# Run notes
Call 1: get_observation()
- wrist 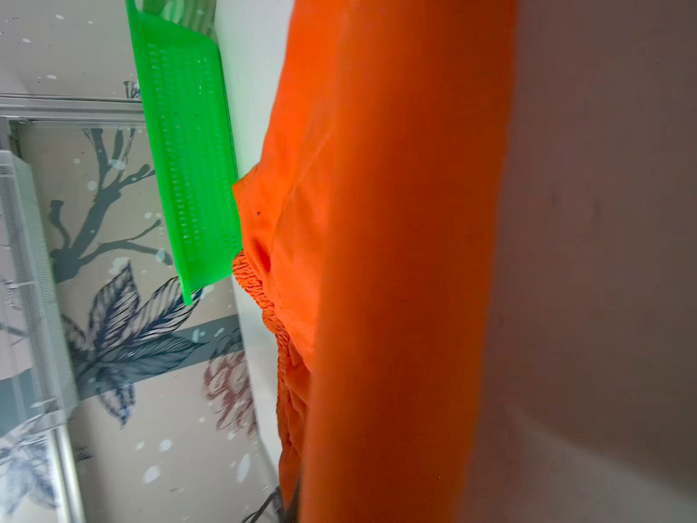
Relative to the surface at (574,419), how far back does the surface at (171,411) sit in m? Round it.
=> approx. 0.58 m
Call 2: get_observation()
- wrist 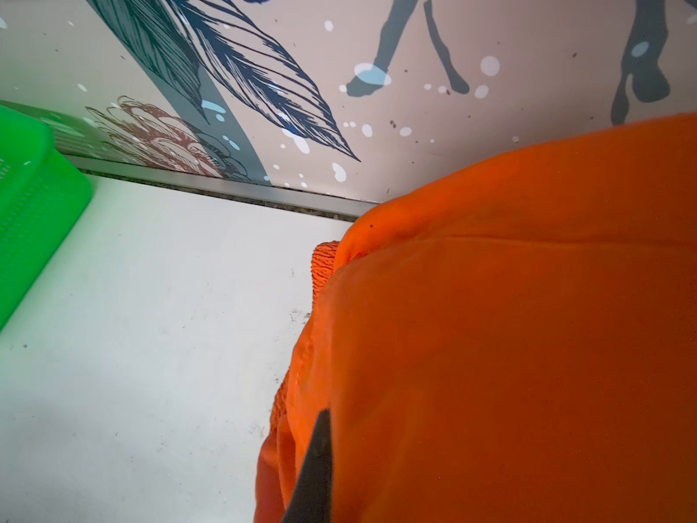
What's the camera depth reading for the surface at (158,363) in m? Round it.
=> approx. 0.35 m
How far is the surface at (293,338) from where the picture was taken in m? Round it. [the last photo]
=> approx. 0.33 m
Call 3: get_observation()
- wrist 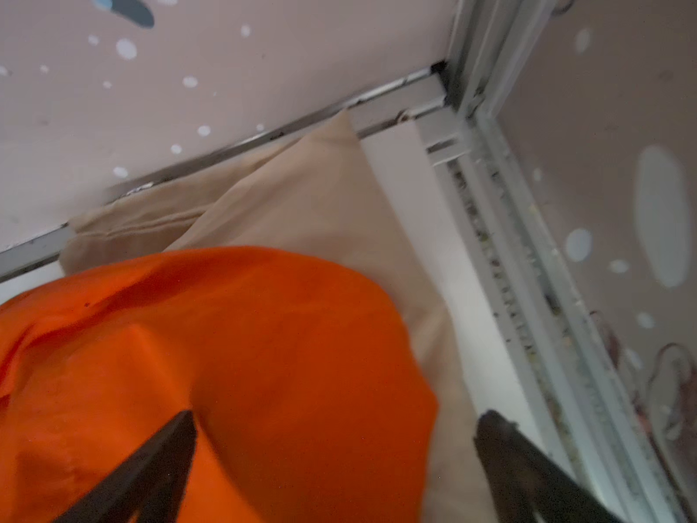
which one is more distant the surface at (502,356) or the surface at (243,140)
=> the surface at (243,140)
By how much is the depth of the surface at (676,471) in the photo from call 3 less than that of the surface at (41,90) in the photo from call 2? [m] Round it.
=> 0.19 m
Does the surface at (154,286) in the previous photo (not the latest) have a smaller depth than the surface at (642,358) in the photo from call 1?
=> no
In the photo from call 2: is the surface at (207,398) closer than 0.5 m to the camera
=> yes
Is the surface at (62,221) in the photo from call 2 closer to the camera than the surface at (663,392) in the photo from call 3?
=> no
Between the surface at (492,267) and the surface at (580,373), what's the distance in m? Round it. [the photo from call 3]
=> approx. 0.10 m
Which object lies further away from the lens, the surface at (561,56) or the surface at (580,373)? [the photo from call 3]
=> the surface at (580,373)
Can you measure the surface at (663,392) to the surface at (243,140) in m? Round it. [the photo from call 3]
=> approx. 0.33 m
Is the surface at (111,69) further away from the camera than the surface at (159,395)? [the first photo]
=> no
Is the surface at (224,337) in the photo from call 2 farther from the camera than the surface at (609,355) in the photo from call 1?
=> yes
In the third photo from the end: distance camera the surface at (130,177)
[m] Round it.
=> approx. 0.63 m
